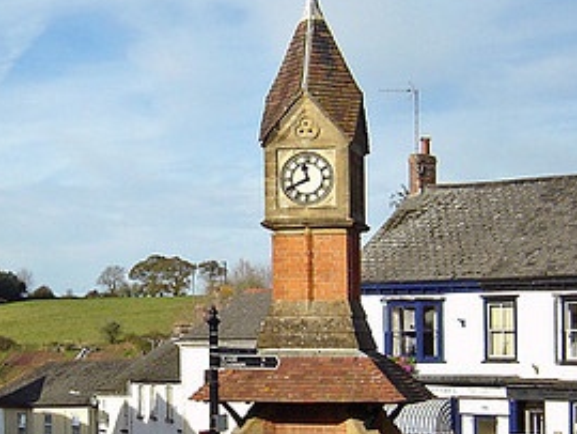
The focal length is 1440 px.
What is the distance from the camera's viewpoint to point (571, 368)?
41.6 m

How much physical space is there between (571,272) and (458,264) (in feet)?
12.3

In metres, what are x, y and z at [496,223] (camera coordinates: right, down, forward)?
(6.46, 0.22, 45.64)

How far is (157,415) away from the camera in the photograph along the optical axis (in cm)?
6027

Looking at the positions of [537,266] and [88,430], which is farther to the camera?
[88,430]

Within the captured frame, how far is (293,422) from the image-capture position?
20895mm

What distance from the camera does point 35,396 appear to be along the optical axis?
70842mm

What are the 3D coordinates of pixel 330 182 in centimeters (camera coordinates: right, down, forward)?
(61, -50, 2145)

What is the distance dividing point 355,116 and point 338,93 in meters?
0.45

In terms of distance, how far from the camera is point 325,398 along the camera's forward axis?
67.0 feet

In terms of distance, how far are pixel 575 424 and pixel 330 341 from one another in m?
21.9

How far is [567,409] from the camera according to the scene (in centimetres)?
4141

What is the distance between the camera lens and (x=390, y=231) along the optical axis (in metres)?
46.6

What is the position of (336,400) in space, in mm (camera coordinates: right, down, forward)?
(678, 2602, 20400)

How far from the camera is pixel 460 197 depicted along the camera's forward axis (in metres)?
47.6

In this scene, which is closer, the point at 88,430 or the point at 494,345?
the point at 494,345

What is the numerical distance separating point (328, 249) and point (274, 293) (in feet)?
3.41

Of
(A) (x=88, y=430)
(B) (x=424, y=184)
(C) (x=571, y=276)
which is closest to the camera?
(C) (x=571, y=276)

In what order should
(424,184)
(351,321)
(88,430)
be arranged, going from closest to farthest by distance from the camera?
(351,321) → (424,184) → (88,430)

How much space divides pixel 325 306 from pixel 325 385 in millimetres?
1268

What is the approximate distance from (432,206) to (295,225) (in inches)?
1045

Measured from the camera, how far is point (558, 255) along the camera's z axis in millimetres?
42875

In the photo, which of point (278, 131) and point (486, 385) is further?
point (486, 385)
